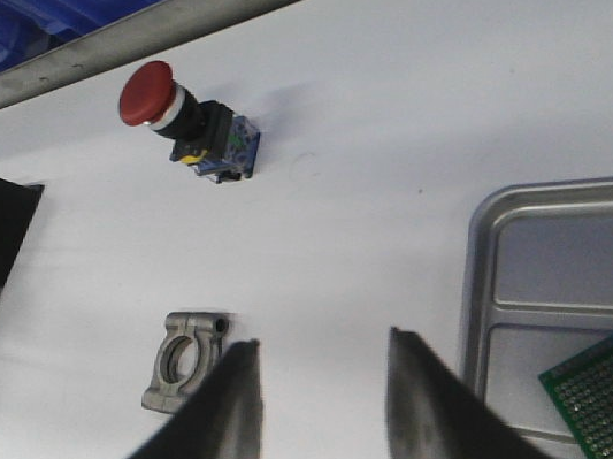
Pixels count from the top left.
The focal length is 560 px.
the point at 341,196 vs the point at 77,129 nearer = the point at 341,196
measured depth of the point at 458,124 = 0.269 meters
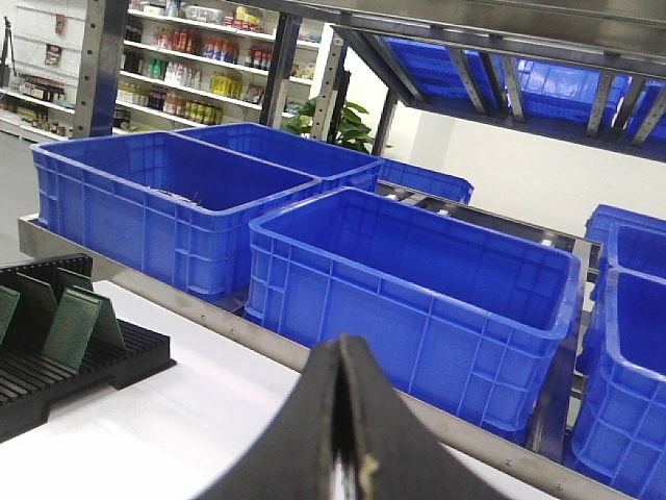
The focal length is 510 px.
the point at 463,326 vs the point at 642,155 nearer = the point at 463,326
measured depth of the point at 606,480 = 0.571 meters
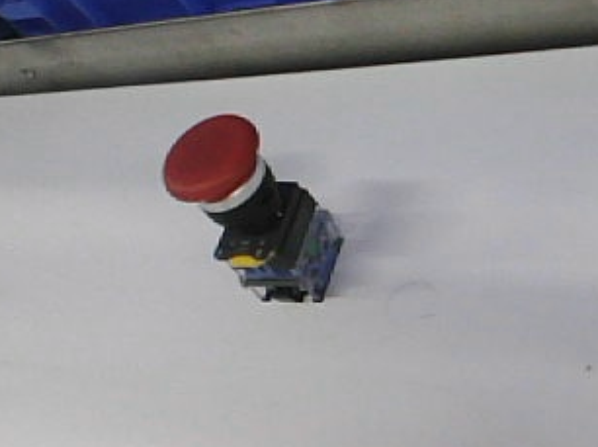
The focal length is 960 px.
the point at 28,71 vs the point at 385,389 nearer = the point at 385,389
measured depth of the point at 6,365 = 0.451 meters
